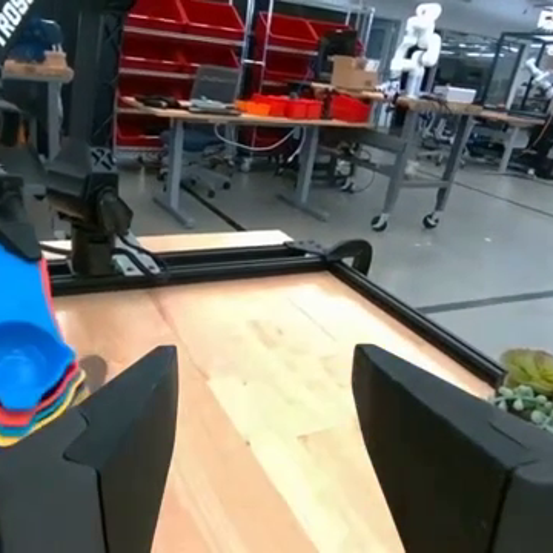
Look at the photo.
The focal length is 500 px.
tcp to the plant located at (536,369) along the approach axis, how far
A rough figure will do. About 28 centimetres along the axis.
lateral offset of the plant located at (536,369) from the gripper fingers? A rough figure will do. Around 27 centimetres to the right.
